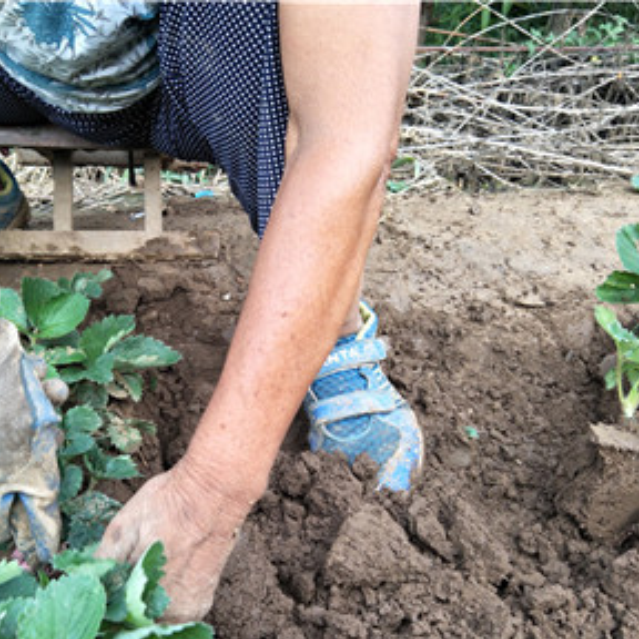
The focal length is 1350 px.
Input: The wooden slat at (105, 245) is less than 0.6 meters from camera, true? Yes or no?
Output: No.
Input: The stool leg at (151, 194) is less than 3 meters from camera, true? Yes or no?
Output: Yes.
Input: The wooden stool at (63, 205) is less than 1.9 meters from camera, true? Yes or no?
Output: Yes.
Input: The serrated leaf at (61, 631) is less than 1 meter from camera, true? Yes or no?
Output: Yes.
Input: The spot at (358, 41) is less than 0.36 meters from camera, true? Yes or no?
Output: No.
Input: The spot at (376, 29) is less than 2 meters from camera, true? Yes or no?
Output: Yes.
